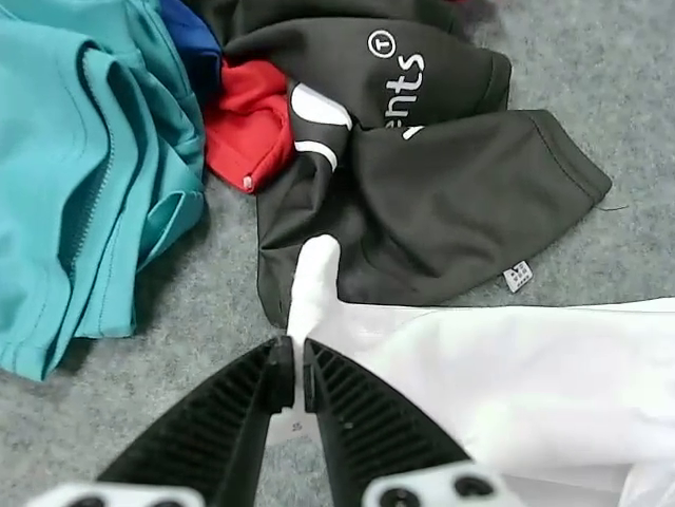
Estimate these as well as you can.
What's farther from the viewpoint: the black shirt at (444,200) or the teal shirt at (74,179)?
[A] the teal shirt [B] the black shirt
[B]
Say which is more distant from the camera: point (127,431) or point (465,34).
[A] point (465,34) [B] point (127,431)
[A]
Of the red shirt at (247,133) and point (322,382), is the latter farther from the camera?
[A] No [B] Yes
[A]
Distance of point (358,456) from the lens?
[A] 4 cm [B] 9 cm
[B]
